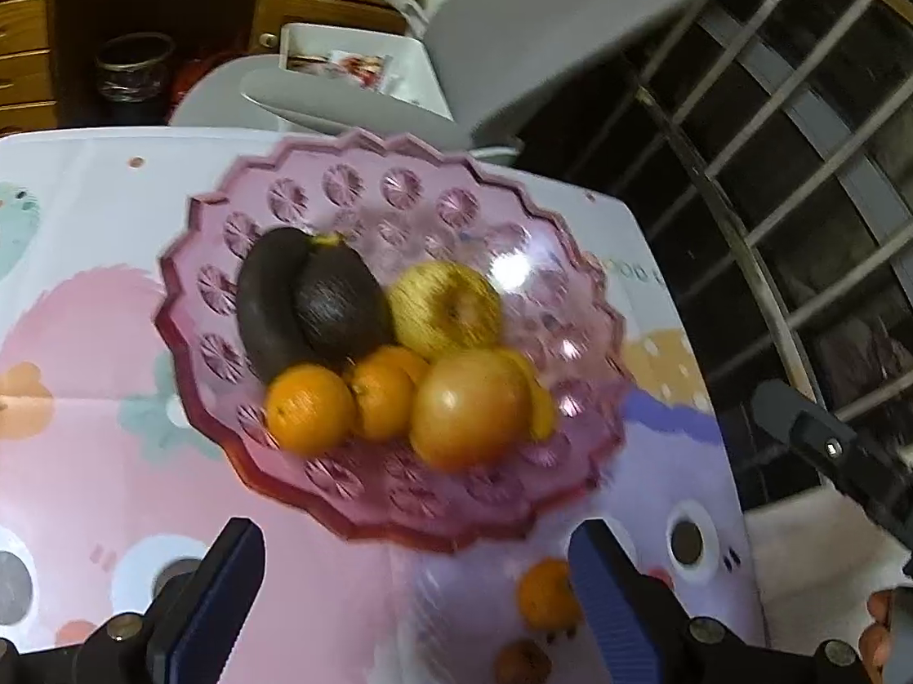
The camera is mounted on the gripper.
Euclidean the pink plate at <406, 203>–the small orange at <311, 409>:
0.19 m
the small orange at <311, 409> est. width:
0.04 m
greater camera distance (the pink plate, the avocado at <342, 313>):
The pink plate
